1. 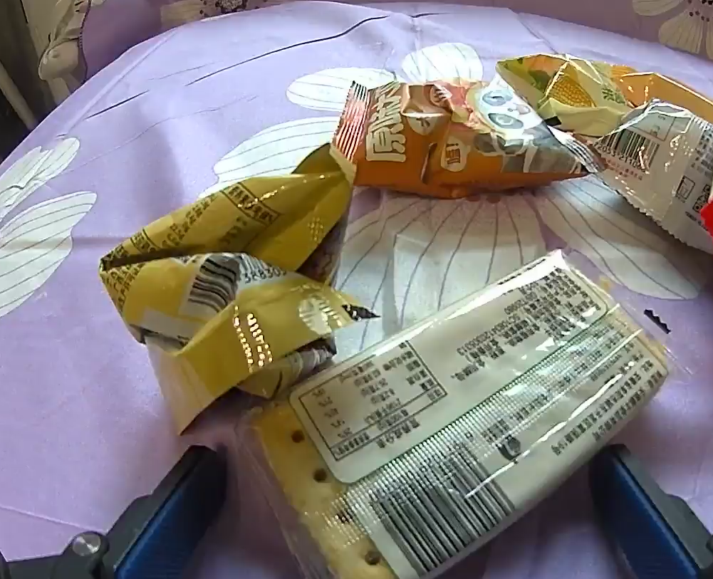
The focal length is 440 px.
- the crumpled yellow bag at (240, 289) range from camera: 3.4 inches.
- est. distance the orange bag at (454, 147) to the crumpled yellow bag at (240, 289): 4.1 inches.
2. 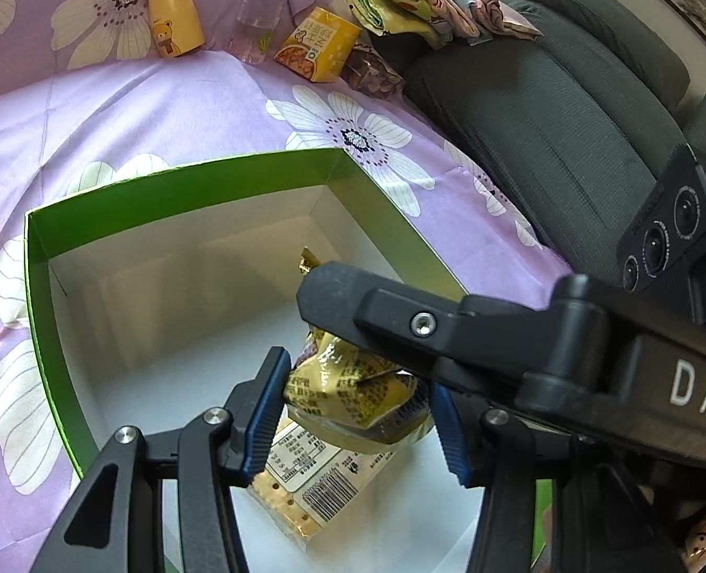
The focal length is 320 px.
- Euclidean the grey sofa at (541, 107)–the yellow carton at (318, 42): 17.9 inches.
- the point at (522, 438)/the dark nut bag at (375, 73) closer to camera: The point at (522, 438).
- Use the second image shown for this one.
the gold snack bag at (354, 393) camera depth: 3.6 inches.
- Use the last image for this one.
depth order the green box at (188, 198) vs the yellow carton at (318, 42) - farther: The yellow carton.
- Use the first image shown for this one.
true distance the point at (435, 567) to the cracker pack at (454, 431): 1.2 inches.
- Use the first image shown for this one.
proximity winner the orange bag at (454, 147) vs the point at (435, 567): The point at (435, 567).
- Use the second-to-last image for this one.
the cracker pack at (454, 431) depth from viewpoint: 3.5 inches.
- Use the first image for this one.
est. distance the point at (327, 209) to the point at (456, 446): 2.3 inches.
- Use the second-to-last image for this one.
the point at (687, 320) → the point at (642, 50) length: 13.1 inches.
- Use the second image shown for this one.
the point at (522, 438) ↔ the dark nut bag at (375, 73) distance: 21.8 inches.
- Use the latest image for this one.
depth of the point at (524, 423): 2.8 inches.
